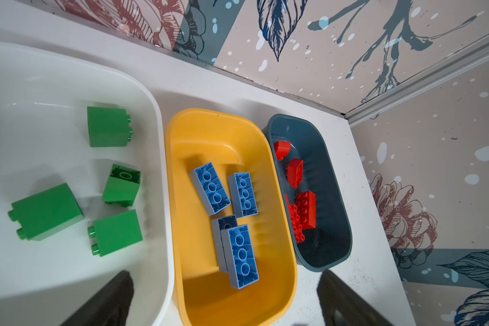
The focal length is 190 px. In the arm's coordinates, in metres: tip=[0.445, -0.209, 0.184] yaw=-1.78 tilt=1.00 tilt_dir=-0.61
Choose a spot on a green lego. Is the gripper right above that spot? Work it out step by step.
Green lego: pixel (48, 211)
Spot straight below the gripper: (159, 271)
Error right in the image ≈ -0.097 m
Error up in the image ≈ 0.046 m
Image right, in the arm's axes = (cos(yaw), sin(yaw)) = (cos(-1.78), sin(-1.78)) = (-0.208, -0.978)
Image up, in the arm's axes = (-sin(yaw), cos(yaw)) = (0.978, -0.208)
Move = error right * image right + error up * image up = -0.097 * (-0.208, -0.978) + 0.046 * (0.978, -0.208) = (0.065, 0.085) m
Goal = tip + move = (0.445, -0.209) + (0.065, 0.085) = (0.510, -0.124) m
Length of the move = sqrt(0.065^2 + 0.085^2) = 0.107 m
Lined up (within 0.02 m)? 0.107 >= 0.02, so no
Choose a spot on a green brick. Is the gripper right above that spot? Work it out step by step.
Green brick: pixel (109, 129)
Spot straight below the gripper: (159, 271)
Error right in the image ≈ -0.068 m
Error up in the image ≈ 0.133 m
Image right, in the arm's axes = (cos(yaw), sin(yaw)) = (cos(-1.78), sin(-1.78)) = (-0.208, -0.978)
Image up, in the arm's axes = (-sin(yaw), cos(yaw)) = (0.978, -0.208)
Move = error right * image right + error up * image up = -0.068 * (-0.208, -0.978) + 0.133 * (0.978, -0.208) = (0.144, 0.039) m
Goal = tip + move = (0.445, -0.209) + (0.144, 0.039) = (0.589, -0.170) m
Length of the move = sqrt(0.144^2 + 0.039^2) = 0.149 m
Lined up (within 0.02 m)? 0.149 >= 0.02, so no
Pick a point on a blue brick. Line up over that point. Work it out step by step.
Blue brick: pixel (205, 178)
Spot straight below the gripper: (159, 271)
Error right in the image ≈ 0.060 m
Error up in the image ≈ 0.110 m
Image right, in the arm's axes = (cos(yaw), sin(yaw)) = (cos(-1.78), sin(-1.78)) = (-0.208, -0.978)
Image up, in the arm's axes = (-sin(yaw), cos(yaw)) = (0.978, -0.208)
Move = error right * image right + error up * image up = 0.060 * (-0.208, -0.978) + 0.110 * (0.978, -0.208) = (0.095, -0.082) m
Goal = tip + move = (0.445, -0.209) + (0.095, -0.082) = (0.540, -0.291) m
Length of the move = sqrt(0.095^2 + (-0.082)^2) = 0.125 m
Lined up before moving (within 0.02 m)? 0.125 >= 0.02, so no
